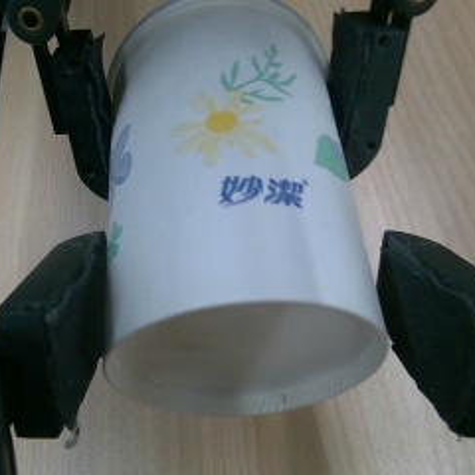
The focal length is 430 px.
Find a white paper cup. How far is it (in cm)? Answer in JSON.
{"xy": [248, 329], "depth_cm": 6.7}
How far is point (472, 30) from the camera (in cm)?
20.7
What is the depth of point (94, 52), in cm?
9.7
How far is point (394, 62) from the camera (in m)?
0.10
